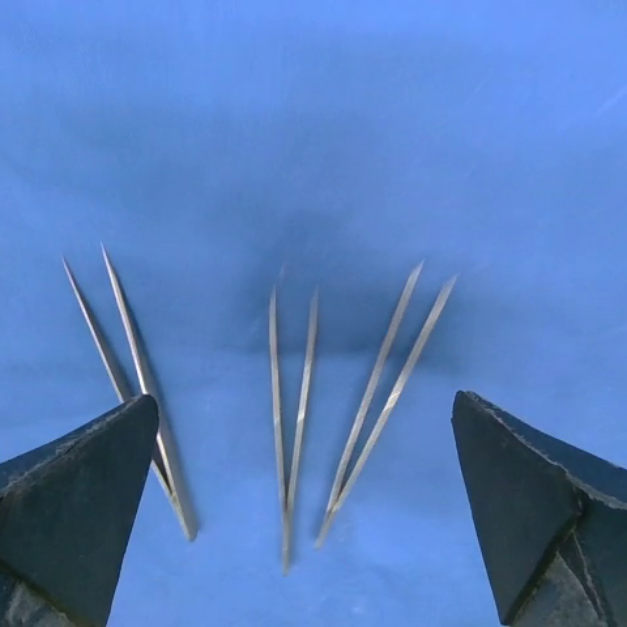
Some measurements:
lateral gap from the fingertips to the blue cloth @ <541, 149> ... right 0.079 metres
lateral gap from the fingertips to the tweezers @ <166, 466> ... left 0.065 metres
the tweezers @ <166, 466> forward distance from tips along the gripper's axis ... 0.019 metres
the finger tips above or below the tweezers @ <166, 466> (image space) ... above
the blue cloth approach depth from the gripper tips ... 0.076 metres
